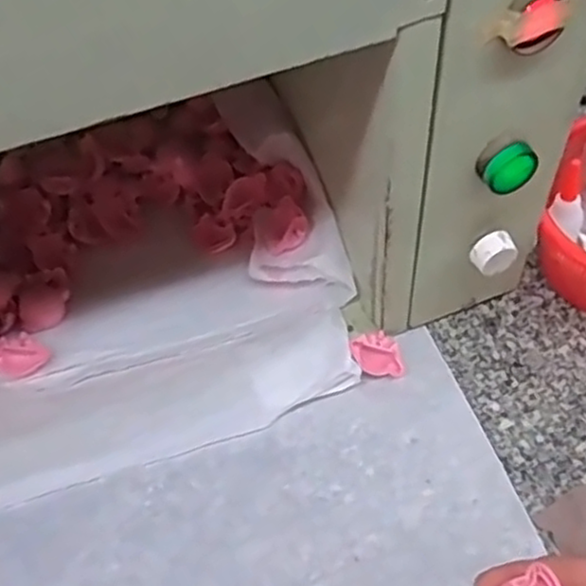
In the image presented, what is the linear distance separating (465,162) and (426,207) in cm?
3.1

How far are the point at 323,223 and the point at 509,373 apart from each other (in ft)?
0.516

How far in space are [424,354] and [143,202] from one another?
0.229 m

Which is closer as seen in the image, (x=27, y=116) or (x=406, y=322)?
(x=27, y=116)

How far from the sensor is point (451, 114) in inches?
13.38

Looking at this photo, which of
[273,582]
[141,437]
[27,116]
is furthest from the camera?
[141,437]

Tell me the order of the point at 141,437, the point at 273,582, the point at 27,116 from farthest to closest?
1. the point at 141,437
2. the point at 273,582
3. the point at 27,116

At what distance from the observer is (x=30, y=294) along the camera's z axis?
475 millimetres

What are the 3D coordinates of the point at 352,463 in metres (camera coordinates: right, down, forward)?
(0.036, 0.104, 0.426)

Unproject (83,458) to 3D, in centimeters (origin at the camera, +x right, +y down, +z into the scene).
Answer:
(-12.8, 10.2, 43.2)

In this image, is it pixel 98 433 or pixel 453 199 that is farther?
pixel 98 433

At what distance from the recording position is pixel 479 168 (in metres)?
0.372

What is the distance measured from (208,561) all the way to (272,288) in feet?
0.590

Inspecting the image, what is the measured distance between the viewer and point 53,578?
15.51 inches

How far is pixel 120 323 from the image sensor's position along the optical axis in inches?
18.68

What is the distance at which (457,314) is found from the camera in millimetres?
488

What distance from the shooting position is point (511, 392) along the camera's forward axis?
0.451m

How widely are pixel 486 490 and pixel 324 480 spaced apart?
9.6 centimetres

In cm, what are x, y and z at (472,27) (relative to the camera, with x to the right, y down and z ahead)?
(7.5, -10.9, 30.6)

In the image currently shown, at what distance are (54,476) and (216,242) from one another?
18.6cm

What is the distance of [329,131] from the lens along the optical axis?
476 millimetres

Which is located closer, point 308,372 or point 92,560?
point 92,560

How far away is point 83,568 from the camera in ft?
1.301
